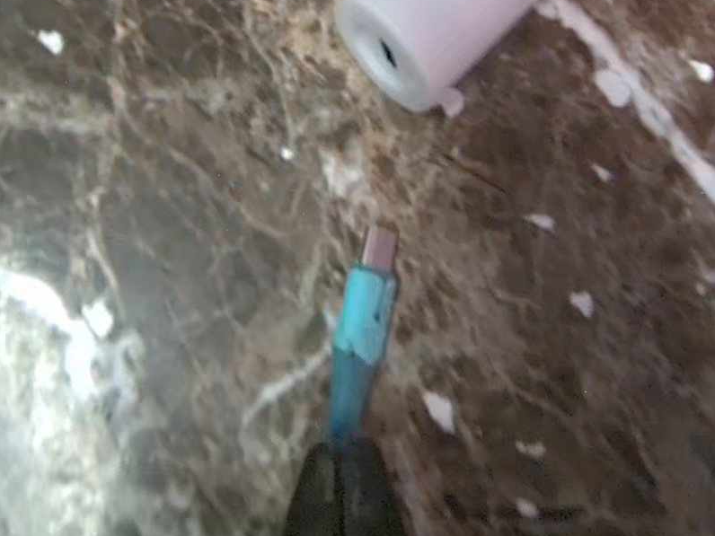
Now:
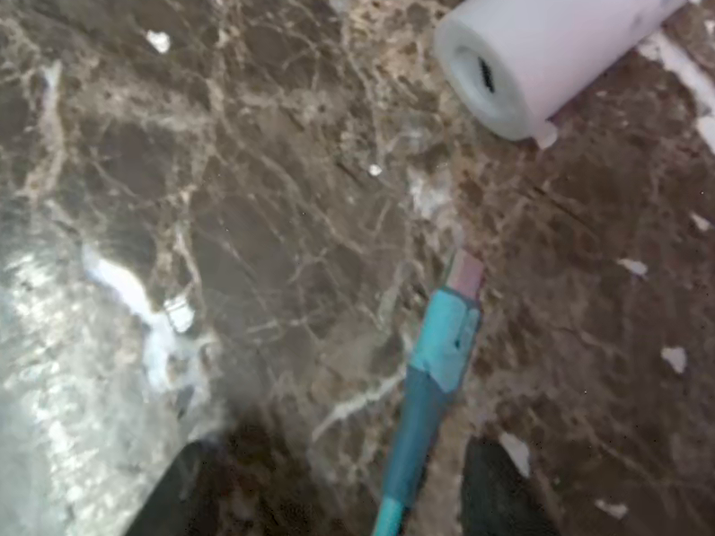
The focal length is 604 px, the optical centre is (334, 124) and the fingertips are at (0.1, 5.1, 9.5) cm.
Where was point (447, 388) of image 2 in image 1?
[371, 360]
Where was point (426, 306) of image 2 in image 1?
[345, 283]
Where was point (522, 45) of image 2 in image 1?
[418, 20]
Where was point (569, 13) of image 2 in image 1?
out of view
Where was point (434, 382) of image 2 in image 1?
[357, 357]
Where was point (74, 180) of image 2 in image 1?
out of view
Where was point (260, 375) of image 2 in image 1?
[187, 369]
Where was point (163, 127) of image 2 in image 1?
[65, 130]
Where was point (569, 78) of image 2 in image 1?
[468, 47]
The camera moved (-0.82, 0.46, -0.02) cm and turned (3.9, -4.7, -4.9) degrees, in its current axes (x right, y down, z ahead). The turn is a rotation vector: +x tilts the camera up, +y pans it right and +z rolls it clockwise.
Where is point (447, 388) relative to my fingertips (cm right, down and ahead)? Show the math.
Same point in image 1: (371, 360)
Lens distortion: small
With the camera's turn undone = (371, 360) rotated by (-3.9, 4.7, 4.9) degrees = (400, 415)
Shift in x = 400 − 447 = -47 px
Pixels from centre = 400 − 334 = 66 px
Depth = (focal length × move right − pixels from centre × move ahead) ÷ shift = (604 × (-0.82) − 66 × (-0.02)) ÷ (-47) = (-495.28 − (-1.32)) ÷ (-47) = -493.96 ÷ (-47) = 10.5 cm
Right of the camera ≈ 2.0 cm
Down from the camera ≈ 4.3 cm
Offset = (right, down, depth) − fingertips = (2.0, 4.3, 10.5) − (0.1, 5.1, 9.5) = (1.9, -0.8, 1.0) cm
Between the fingers? maybe
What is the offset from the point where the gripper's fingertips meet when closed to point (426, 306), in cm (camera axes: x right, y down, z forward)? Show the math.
Same point in image 1: (345, 283)
Lens distortion: small
With the camera's turn undone = (345, 283) rotated by (-3.9, 4.7, 4.9) degrees = (380, 331)
Shift in x = 380 − 426 = -46 px
Pixels from centre = 380 − 334 = 46 px
Depth = (focal length × move right − pixels from centre × move ahead) ÷ shift = (604 × (-0.82) − 46 × (-0.02)) ÷ (-46) = (-495.28 − (-0.92)) ÷ (-46) = -494.36 ÷ (-46) = 10.7 cm
Right of the camera ≈ 1.6 cm
Down from the camera ≈ 3.0 cm
Offset = (right, down, depth) − fingertips = (1.6, 3.0, 10.7) − (0.1, 5.1, 9.5) = (1.5, -2.1, 1.2) cm
Between the fingers? no
